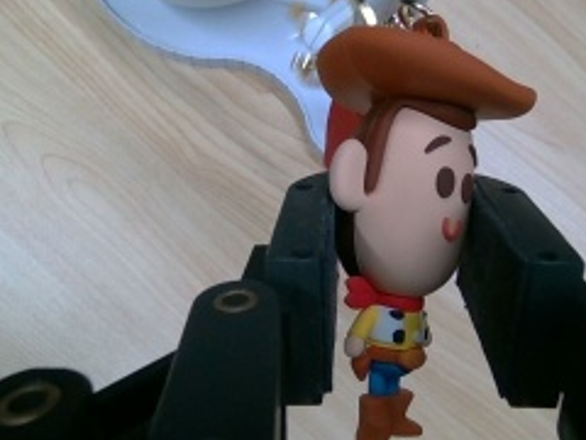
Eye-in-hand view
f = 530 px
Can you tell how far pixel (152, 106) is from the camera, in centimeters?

Pixel (152, 106) appears at a camera distance of 33.6 centimeters.

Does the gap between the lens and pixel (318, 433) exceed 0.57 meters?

no

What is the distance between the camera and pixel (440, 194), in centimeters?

Relative to the camera, pixel (440, 194) sits at a depth of 8.9 centimeters.

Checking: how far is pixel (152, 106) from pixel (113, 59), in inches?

The distance separating pixel (152, 106) and pixel (113, 59) is roughly 1.5 inches.

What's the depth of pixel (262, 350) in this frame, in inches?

In camera coordinates, pixel (262, 350) has a depth of 2.5 inches.

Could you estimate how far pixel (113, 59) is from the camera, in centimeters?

Along the camera's viewing axis, pixel (113, 59) is 33.7 centimeters out.

